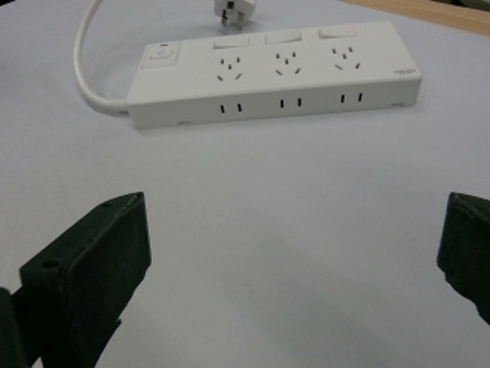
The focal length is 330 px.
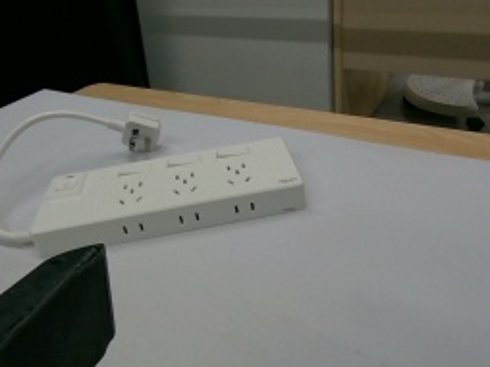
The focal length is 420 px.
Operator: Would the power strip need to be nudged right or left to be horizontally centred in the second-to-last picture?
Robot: Left
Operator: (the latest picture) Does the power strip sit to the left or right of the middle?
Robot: Left
